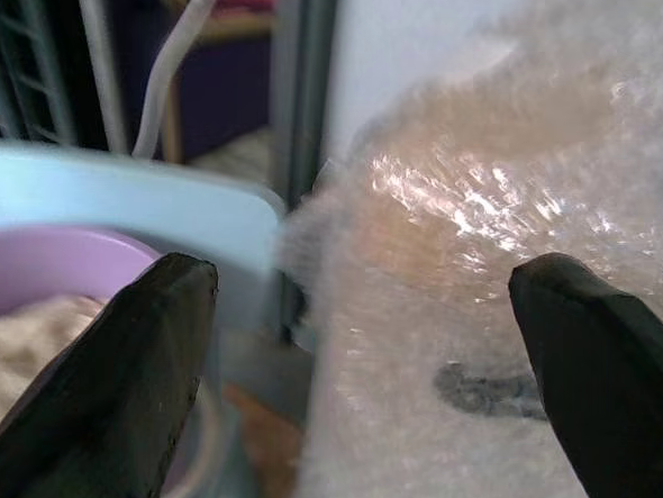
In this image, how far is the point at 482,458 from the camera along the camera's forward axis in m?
0.164

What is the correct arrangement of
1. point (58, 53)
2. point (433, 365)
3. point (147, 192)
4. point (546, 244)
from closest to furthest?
1. point (546, 244)
2. point (433, 365)
3. point (147, 192)
4. point (58, 53)

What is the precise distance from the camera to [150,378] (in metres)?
0.066

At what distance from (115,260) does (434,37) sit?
1.574ft

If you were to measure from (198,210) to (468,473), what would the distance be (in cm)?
36.6

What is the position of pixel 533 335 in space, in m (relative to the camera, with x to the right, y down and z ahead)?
(0.042, 0.018, 0.094)

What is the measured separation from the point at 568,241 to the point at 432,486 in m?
0.119

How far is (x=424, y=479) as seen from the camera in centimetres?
18.5

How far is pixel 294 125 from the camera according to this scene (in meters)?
0.753

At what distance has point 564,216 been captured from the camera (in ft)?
0.392

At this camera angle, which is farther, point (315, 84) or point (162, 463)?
point (315, 84)

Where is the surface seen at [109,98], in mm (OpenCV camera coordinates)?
(-553, -374, 1109)

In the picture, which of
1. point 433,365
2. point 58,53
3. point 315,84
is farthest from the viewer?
point 58,53

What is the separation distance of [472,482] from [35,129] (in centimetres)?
131.9

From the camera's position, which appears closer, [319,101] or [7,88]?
[319,101]

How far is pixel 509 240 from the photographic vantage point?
13.1 cm

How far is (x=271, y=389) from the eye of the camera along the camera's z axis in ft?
2.773

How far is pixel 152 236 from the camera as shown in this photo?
1.575ft

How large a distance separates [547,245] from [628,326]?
55mm

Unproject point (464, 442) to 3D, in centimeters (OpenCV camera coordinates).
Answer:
(4.9, 7.2, 16.8)

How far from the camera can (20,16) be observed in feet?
3.263

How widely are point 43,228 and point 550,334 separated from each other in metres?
0.494

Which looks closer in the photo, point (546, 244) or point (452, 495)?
point (546, 244)
